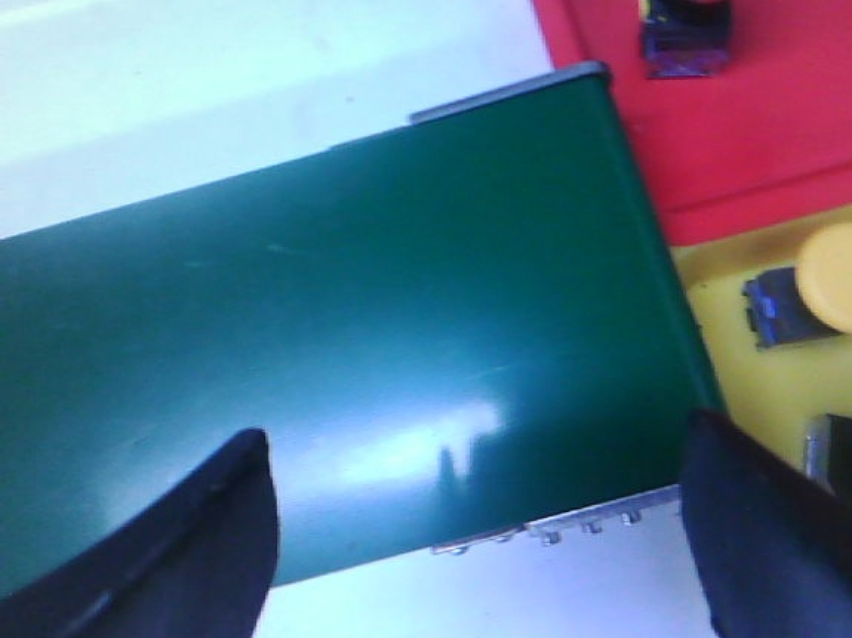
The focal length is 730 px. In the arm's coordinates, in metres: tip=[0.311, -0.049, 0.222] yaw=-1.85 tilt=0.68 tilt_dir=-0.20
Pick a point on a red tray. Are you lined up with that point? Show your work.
Red tray: at (824, 116)
Where the gripper would land if it went straight down: (513, 496)
Gap right in the picture ≈ 0.147 m
Gap up in the picture ≈ 0.167 m
Picture right, in the arm's axes = (cos(yaw), sin(yaw)) = (cos(-1.85), sin(-1.85)) = (-0.276, -0.961)
Picture up, in the arm's axes = (-sin(yaw), cos(yaw)) = (0.961, -0.276)
Move = gap right × picture right + gap up × picture up = 0.147 × (-0.276, -0.961) + 0.167 × (0.961, -0.276) = (0.120, -0.187) m
Target = tip + move = (0.311, -0.049) + (0.120, -0.187) = (0.431, -0.236) m
Length of the move = √(0.120² + (-0.187)²) = 0.222 m
Lined up (within 0.02 m)? 0.222 ≥ 0.02, so no
